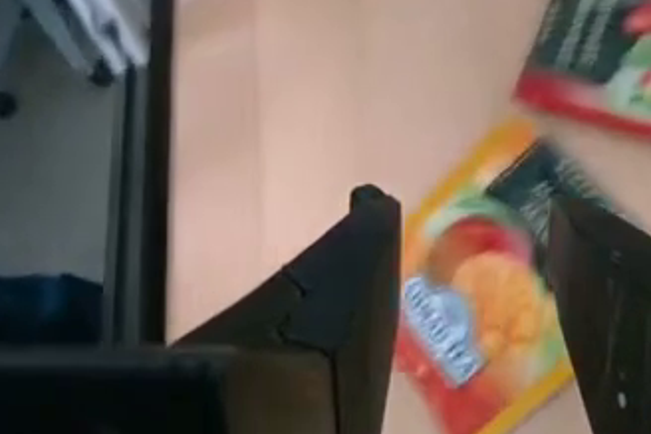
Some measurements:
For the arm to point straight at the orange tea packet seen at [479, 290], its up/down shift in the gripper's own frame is 5.3 cm down.
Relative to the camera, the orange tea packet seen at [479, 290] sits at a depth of 18.3 cm.
